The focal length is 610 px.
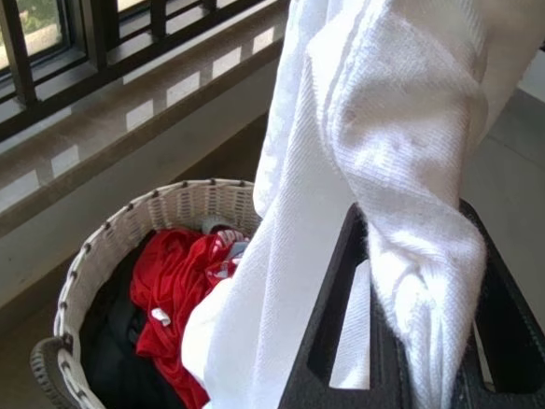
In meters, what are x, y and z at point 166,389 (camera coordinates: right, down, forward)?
(-0.122, 0.218, 0.724)

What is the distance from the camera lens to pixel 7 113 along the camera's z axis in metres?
0.92

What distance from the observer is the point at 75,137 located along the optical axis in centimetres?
99.3

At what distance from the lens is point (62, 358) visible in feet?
2.28

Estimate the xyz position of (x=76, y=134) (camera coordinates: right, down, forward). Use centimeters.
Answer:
(-29.8, -10.6, 99.7)

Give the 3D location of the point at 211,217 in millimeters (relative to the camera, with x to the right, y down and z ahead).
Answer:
(-84, 19, 889)

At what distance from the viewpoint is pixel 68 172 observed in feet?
3.13

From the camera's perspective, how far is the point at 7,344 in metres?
1.06

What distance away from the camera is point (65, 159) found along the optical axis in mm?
968

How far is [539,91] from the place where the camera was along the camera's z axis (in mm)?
1513

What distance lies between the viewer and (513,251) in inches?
50.51

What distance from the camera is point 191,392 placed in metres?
0.71
